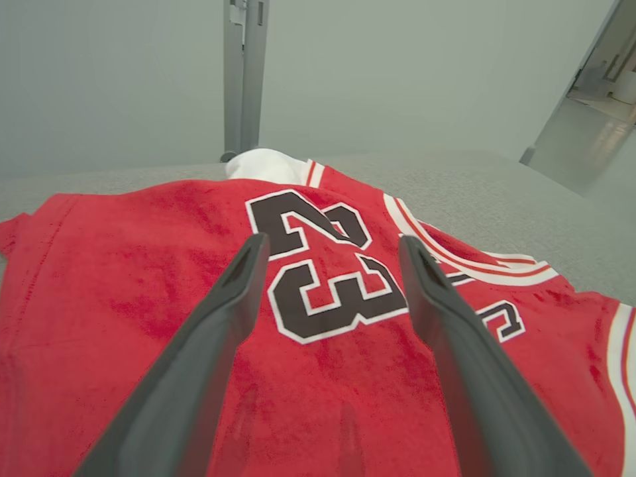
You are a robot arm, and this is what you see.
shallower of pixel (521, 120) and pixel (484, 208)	pixel (484, 208)
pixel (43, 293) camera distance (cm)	17.2
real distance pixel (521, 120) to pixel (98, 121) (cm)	112.6
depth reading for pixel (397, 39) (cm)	66.3
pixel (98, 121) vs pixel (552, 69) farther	pixel (552, 69)
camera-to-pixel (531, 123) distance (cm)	102.2
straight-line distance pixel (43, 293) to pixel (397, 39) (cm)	73.9
